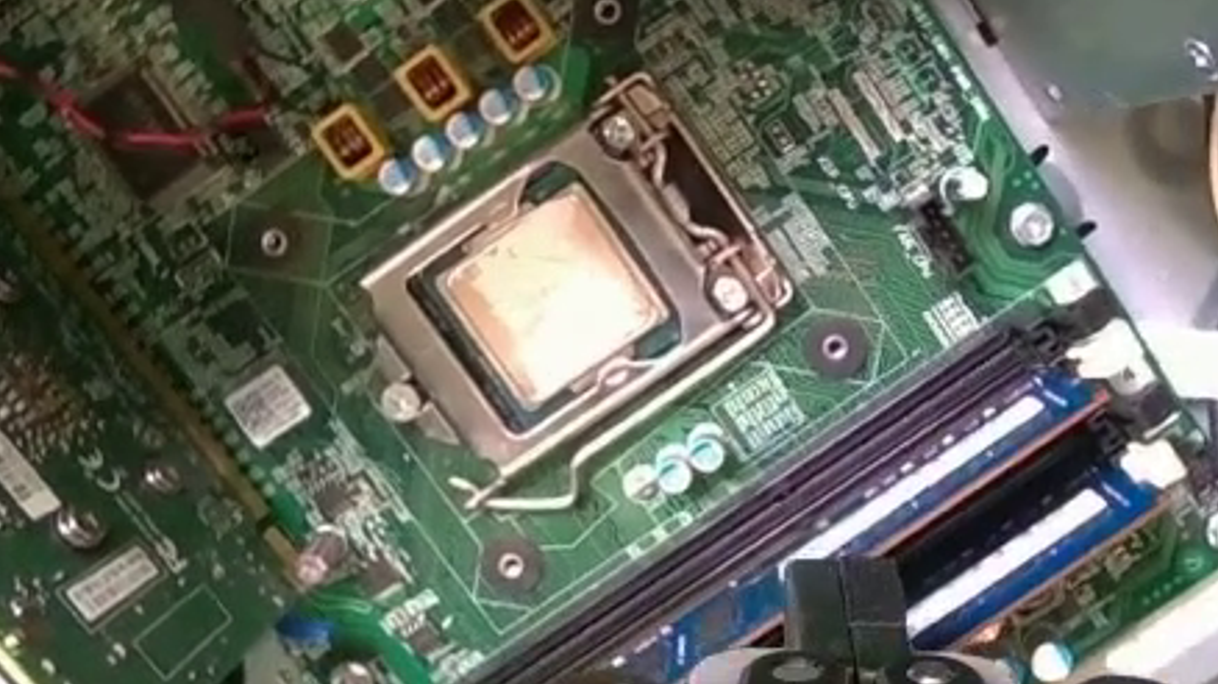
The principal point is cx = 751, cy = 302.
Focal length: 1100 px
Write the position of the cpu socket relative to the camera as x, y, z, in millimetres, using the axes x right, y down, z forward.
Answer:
(-30, -2, 200)
